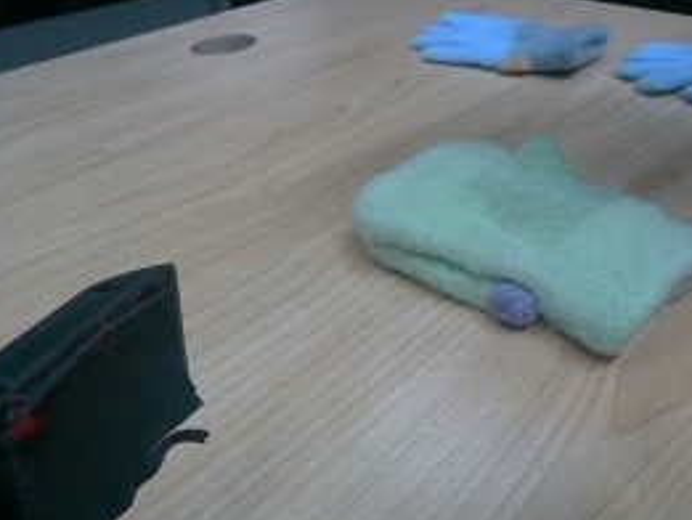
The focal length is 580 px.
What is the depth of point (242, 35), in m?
0.455
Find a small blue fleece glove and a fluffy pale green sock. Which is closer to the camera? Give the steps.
Small blue fleece glove: at (513, 46), depth ≈ 36.3 cm
Fluffy pale green sock: at (481, 218), depth ≈ 19.7 cm
Comparison: 19.7 < 36.3
Answer: fluffy pale green sock
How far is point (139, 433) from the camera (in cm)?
7.7
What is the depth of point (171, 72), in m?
0.393
